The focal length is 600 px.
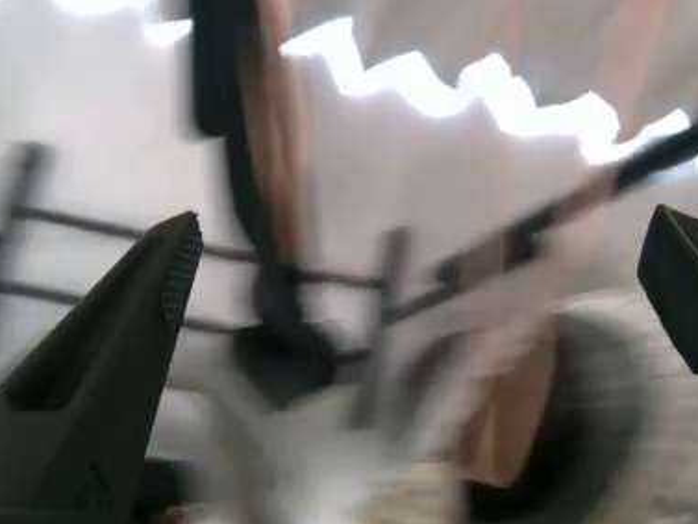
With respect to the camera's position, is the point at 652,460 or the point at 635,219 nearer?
the point at 652,460

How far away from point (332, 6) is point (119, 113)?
1.524 feet

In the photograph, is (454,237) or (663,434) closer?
(663,434)

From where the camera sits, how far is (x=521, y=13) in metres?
1.016

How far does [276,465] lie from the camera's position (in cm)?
112.5

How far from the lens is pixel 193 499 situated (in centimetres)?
87.0

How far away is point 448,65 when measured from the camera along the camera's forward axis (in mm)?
1211

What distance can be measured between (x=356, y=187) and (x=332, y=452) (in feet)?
1.696

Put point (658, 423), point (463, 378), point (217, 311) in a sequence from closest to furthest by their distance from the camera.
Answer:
point (463, 378)
point (658, 423)
point (217, 311)

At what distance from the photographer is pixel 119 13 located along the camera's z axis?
1.212 m

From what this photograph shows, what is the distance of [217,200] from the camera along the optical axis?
1.176 m

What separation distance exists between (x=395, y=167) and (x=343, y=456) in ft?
1.901

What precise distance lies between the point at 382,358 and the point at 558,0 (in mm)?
712

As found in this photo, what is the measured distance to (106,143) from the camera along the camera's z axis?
117.0 cm

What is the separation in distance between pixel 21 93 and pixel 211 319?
571mm

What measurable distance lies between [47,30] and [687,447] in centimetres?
133.2

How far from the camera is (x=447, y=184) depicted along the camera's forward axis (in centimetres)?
125.1

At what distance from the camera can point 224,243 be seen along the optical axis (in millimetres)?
1161

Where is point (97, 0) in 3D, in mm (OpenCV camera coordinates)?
(-504, -524, 1202)

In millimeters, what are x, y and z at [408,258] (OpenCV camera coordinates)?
(120, -9, 1212)

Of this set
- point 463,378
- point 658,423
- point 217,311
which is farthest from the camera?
point 217,311

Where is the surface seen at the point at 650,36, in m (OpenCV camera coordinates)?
(0.516, -0.387, 0.985)

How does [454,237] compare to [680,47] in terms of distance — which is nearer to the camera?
[680,47]
